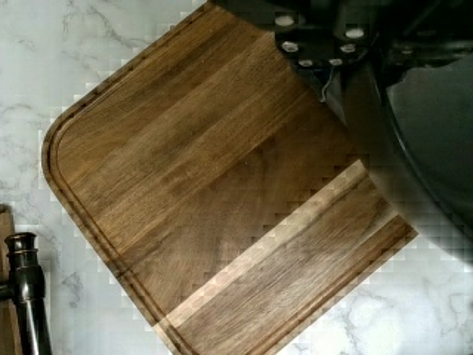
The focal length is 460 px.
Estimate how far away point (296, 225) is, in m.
0.44
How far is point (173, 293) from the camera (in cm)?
43.1
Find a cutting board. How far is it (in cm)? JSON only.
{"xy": [235, 218], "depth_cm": 44.1}
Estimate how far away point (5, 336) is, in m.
0.39
